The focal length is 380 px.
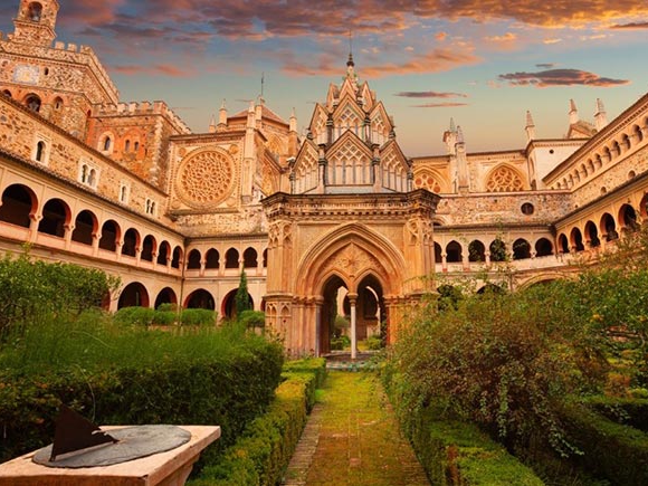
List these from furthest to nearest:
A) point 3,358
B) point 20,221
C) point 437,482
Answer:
point 20,221 → point 437,482 → point 3,358

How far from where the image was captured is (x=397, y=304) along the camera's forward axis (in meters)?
13.9

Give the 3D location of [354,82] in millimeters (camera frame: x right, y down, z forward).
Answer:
(1470, -7485, 17686)

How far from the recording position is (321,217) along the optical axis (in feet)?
48.0

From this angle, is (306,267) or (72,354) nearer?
(72,354)

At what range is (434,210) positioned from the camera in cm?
1443

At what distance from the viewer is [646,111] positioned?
75.3 feet

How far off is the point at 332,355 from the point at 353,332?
137 inches

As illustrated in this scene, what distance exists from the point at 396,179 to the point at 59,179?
16.7 meters

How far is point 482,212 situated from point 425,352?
2670 cm

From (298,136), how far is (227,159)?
13484 mm

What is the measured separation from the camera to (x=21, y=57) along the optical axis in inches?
1385

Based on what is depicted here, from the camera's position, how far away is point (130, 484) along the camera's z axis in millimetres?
1752

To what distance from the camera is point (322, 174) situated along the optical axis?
15.8 m

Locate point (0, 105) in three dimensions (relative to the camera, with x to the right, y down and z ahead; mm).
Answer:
(-16806, -7194, 21349)

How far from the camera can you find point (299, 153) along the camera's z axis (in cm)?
1674

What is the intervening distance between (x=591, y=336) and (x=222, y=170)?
3400 cm

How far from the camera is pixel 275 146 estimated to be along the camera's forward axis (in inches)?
1736

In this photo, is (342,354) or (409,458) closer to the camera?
(409,458)

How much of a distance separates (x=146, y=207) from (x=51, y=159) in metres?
8.64

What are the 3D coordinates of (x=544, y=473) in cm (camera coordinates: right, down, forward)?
(310, 322, 513)

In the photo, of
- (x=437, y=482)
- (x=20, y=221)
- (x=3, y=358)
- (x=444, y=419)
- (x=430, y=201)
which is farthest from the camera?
(x=20, y=221)
